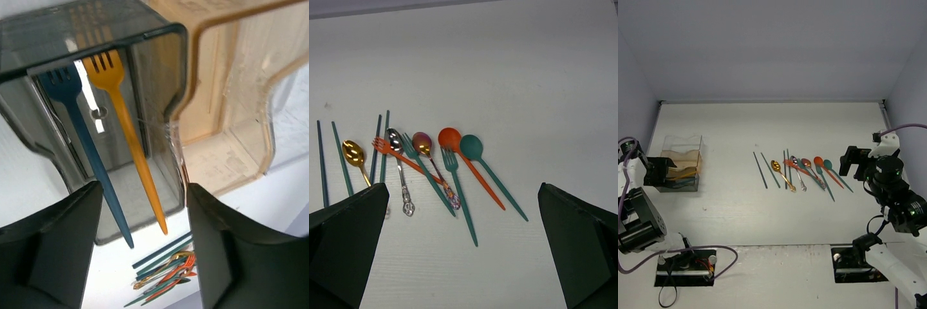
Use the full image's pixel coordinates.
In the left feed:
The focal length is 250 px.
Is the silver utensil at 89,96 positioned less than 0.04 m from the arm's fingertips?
Nope.

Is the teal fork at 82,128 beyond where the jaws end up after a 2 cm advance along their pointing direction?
Yep.

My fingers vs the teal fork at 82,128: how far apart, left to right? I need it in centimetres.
Left 4.0 cm.

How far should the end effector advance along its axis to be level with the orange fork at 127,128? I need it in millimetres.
40 mm.

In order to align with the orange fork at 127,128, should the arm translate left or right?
Left.

